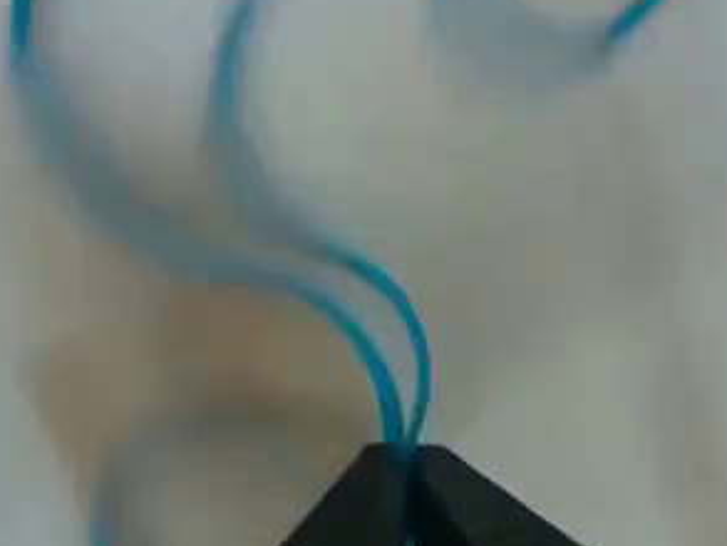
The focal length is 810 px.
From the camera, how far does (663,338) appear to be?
0.141 metres

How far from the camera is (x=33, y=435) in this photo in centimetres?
11.0

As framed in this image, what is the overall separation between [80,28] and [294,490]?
0.240ft

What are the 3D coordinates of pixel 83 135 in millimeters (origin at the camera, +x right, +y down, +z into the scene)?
(-39, -19, 111)

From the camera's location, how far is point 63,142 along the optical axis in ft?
0.361

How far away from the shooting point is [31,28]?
108 mm

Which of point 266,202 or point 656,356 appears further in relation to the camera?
point 656,356

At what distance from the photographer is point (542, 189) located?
13.3 centimetres

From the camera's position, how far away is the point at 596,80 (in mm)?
134

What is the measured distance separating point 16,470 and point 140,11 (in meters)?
0.066

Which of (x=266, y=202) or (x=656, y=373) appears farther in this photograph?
(x=656, y=373)

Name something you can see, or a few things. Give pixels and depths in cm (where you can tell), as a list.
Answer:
- table [725, 311]: 14.5 cm
- thin blue rubber band [361, 341]

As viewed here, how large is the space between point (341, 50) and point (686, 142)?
62mm

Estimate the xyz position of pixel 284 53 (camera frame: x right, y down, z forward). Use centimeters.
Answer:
(-1.2, -3.1, 11.9)

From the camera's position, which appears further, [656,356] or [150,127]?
[656,356]

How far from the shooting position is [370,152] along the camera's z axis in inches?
4.86

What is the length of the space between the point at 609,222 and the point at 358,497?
0.242 ft

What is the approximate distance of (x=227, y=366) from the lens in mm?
118
